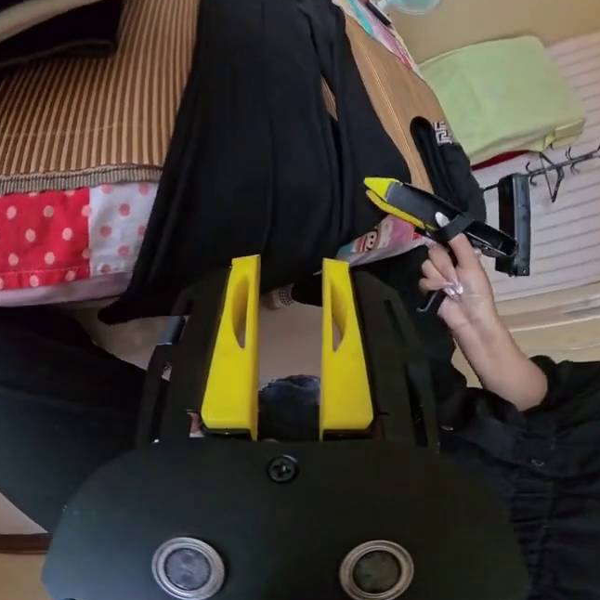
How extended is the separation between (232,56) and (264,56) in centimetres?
5.2

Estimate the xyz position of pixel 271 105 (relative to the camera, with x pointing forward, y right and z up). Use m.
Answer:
(0.260, -0.034, 0.235)

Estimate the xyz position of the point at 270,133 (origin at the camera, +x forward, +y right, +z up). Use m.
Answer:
(0.258, -0.033, 0.189)

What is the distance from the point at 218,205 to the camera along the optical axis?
0.744 feet

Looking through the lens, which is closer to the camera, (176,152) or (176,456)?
(176,456)

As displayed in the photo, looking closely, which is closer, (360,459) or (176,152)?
(360,459)

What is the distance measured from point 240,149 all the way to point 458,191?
2.331ft

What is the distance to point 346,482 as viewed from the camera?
0.161 feet

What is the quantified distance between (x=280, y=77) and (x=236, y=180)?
0.607ft

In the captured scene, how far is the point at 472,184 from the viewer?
0.66 m

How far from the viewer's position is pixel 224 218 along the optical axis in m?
0.23

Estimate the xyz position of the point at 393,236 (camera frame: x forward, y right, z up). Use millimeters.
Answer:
(479, 183, 120)

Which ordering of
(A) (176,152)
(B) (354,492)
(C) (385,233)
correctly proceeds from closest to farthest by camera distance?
(B) (354,492)
(A) (176,152)
(C) (385,233)

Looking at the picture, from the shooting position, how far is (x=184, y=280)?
0.767ft

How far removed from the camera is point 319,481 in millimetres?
49

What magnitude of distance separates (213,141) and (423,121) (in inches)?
27.76

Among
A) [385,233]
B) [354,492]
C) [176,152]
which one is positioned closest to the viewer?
[354,492]

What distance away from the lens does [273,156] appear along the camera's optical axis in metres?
0.26

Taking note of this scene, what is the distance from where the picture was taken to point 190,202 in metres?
0.21

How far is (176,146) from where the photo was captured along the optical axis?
19.2 cm

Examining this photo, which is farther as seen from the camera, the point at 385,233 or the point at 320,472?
the point at 385,233

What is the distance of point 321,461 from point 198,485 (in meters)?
0.03

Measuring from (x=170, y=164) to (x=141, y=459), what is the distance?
0.728 ft
